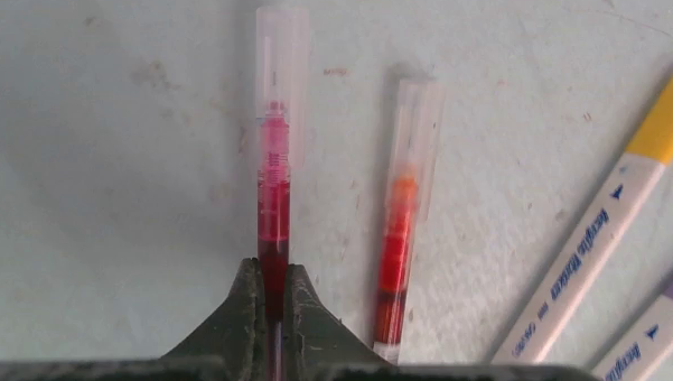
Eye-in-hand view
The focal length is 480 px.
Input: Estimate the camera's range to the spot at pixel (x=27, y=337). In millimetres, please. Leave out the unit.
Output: 145
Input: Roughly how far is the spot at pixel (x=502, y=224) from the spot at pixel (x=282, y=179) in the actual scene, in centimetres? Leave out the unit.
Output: 7.7
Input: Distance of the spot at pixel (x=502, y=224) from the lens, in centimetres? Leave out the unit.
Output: 16.7
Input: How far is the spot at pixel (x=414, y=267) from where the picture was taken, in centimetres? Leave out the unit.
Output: 16.4
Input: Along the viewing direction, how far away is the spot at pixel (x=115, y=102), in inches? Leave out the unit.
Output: 5.6
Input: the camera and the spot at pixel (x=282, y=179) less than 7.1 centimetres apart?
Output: No
